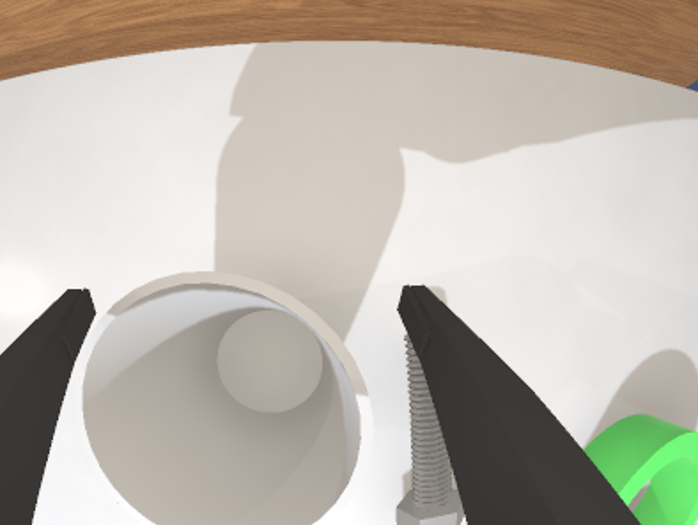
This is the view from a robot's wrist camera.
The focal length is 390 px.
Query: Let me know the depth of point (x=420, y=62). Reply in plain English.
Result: Estimated at 20.4 centimetres.
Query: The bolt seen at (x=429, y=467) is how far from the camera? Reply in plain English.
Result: It's 16.8 centimetres away.
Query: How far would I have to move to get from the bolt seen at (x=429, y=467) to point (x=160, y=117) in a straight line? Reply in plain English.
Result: About 23.5 centimetres.
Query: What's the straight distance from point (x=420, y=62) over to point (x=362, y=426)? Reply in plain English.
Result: Best guess: 19.3 centimetres.
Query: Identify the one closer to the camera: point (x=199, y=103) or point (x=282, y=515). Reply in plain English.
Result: Point (x=282, y=515) is closer.
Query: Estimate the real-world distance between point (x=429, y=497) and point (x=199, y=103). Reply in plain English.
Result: 24.1 centimetres or so.
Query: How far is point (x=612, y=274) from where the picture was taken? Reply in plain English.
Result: Depth: 20.1 centimetres.
